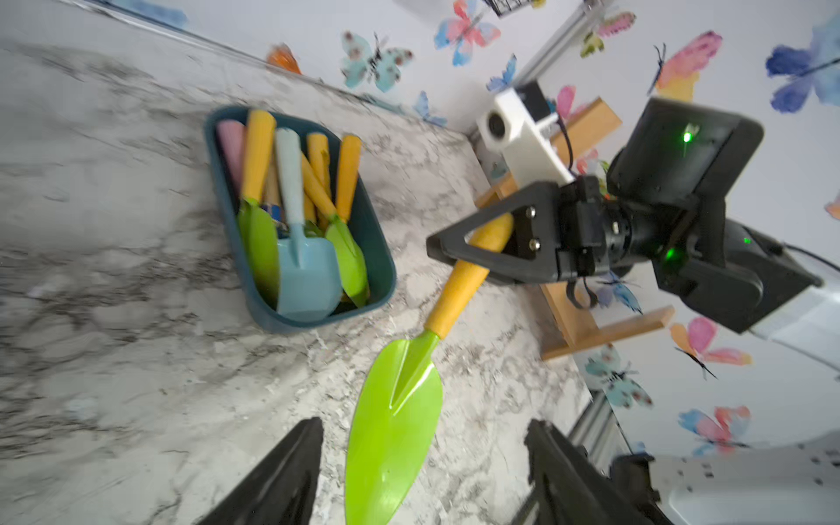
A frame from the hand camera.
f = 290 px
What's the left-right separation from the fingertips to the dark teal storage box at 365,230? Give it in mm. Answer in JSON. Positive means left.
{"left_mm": 76}
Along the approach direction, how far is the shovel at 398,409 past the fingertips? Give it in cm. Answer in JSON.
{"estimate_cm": 5.9}
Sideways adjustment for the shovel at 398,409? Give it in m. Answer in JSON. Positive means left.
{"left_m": 0.015}
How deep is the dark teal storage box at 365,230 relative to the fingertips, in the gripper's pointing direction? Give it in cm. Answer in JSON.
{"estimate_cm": 30.8}
